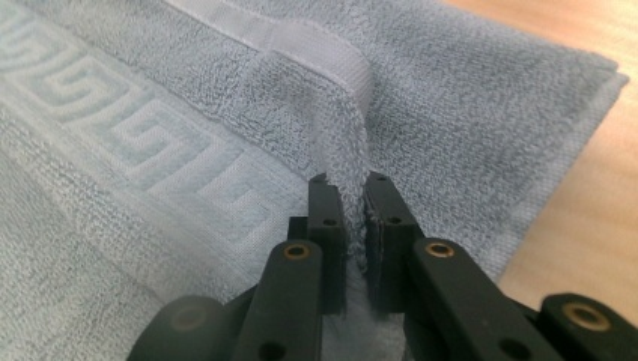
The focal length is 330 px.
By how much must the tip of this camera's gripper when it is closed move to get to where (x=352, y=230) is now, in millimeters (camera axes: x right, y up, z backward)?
(0, -7, 24)

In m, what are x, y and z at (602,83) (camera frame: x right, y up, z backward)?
(0.086, 0.029, -0.098)

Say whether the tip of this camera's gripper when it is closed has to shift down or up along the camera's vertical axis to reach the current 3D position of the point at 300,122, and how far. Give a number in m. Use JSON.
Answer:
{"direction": "up", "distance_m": 0.025}

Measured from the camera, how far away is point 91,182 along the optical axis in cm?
10.6

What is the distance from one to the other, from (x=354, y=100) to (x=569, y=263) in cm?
9.1

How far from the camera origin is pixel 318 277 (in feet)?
0.199

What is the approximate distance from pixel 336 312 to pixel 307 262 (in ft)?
0.074

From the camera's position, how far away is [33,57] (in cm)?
16.3

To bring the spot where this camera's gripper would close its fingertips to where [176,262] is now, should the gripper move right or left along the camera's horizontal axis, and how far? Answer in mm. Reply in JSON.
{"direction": "left", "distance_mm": 48}

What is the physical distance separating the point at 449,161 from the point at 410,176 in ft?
0.041

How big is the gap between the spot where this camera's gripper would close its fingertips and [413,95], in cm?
4.3

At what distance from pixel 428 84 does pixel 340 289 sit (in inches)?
3.05

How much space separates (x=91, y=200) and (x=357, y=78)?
0.306ft

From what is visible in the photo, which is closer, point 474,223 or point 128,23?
point 474,223

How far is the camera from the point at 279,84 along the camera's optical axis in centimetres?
11.6

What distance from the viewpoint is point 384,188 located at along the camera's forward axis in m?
0.087

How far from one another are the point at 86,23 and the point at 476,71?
0.189 m

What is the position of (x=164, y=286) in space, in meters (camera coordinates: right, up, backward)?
(-0.042, -0.029, -0.089)

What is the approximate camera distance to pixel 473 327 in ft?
0.155

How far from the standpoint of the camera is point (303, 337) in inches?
1.89

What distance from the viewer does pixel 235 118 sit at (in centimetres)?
11.9

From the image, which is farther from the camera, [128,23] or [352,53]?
[128,23]

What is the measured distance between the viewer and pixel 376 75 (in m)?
0.121

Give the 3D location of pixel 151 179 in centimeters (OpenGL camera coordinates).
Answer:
(-5.3, 0.0, -10.4)

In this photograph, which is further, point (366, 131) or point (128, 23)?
point (128, 23)
